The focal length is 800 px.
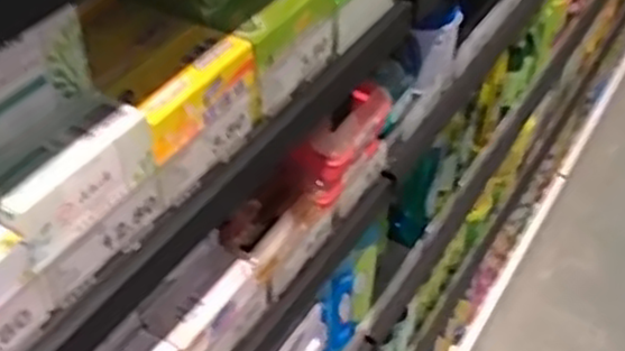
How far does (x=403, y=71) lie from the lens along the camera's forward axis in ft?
2.89

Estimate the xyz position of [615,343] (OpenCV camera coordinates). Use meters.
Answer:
(0.776, 0.432, 2.067)

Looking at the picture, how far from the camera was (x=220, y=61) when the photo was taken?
1.639ft

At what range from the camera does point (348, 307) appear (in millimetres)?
939

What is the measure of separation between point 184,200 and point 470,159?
0.77 meters

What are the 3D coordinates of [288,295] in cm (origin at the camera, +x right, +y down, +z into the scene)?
(-2.1, 10.9, 72.3)

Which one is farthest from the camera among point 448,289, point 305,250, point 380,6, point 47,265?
point 448,289

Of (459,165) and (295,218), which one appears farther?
(459,165)

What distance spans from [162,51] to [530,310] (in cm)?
163.8

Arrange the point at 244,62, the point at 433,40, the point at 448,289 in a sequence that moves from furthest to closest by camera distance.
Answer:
the point at 448,289 > the point at 433,40 > the point at 244,62

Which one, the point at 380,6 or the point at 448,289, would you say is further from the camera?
the point at 448,289

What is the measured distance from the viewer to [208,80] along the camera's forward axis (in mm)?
492

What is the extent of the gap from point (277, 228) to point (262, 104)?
19.0 cm

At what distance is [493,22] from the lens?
0.98 m

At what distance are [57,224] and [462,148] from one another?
828 mm

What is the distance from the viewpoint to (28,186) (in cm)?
39.3

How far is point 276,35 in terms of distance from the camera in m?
0.54

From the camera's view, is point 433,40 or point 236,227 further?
point 433,40

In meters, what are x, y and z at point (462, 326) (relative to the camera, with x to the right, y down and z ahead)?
(0.321, 0.324, 1.713)

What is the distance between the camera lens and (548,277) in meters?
2.06

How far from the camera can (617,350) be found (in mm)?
2048

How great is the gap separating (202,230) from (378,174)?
0.22 m

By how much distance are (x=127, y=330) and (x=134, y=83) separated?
0.20 m
